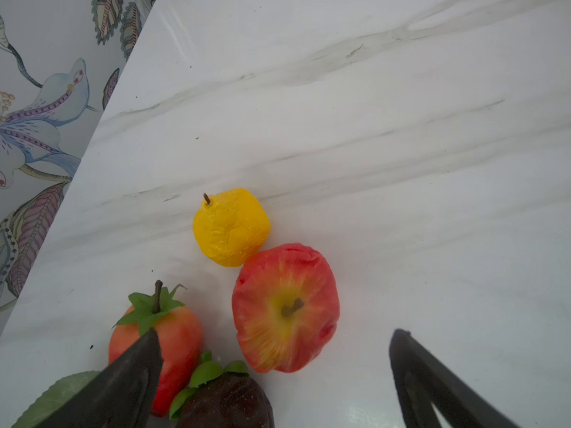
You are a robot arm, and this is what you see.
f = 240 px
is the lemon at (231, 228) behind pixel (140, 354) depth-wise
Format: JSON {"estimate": true}
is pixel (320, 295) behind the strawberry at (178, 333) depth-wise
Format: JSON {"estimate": false}
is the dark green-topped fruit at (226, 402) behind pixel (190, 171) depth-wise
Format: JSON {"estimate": false}
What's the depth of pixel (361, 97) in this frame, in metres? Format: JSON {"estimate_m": 0.223}
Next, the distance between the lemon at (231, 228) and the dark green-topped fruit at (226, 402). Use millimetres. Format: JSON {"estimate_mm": 95}
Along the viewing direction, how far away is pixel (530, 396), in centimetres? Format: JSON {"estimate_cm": 15.5}
